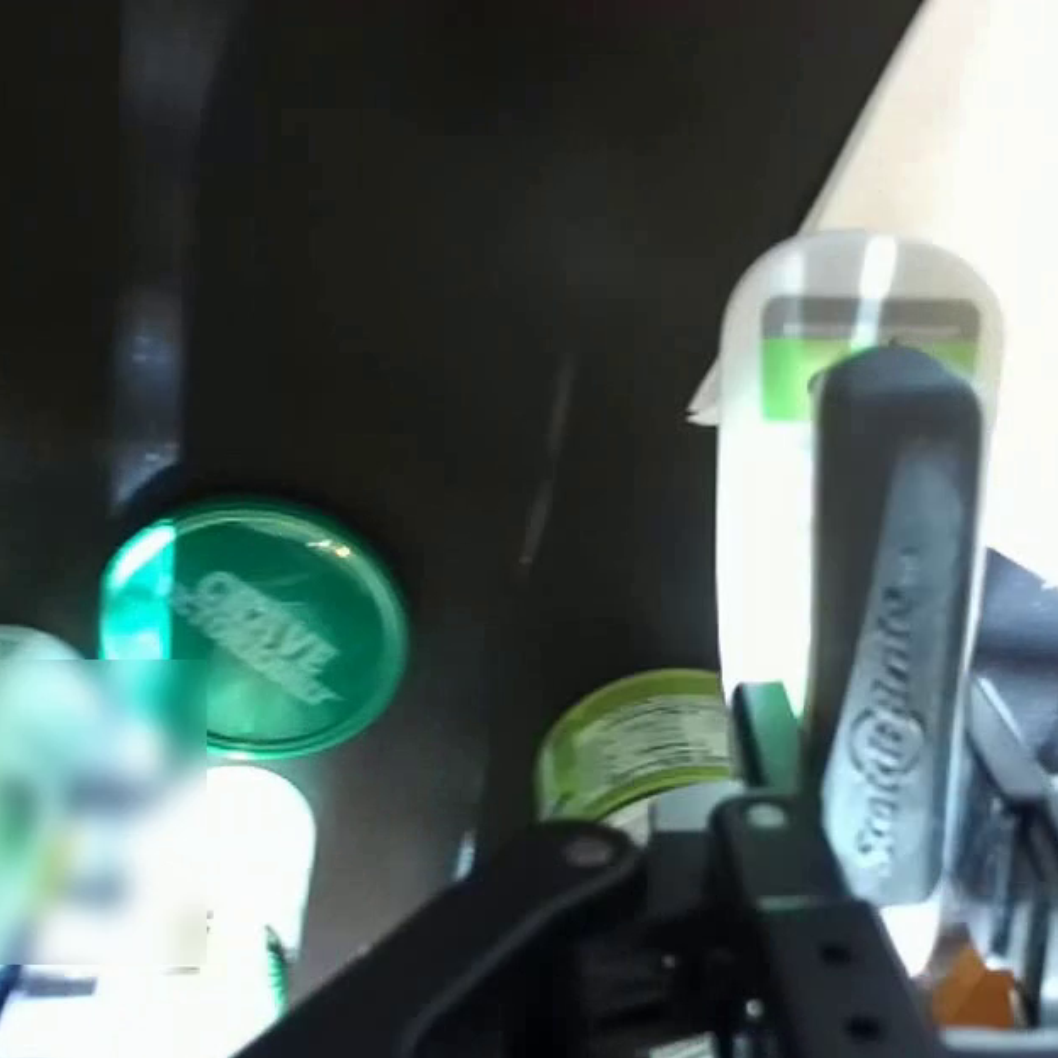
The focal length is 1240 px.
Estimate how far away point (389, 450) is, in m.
0.34
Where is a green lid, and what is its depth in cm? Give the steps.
Position in the image: (246, 587)
Edges: (147, 527), (373, 719)
Size in the image = √((373 - 147)² + (719 - 527)²) = 297 px
Real size ≈ 8.7 cm
Distance = focal length · real size / size in the image = 1240 · 8.7 / 297 = 36.3 cm
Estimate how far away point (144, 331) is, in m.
0.32
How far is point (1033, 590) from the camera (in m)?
0.40
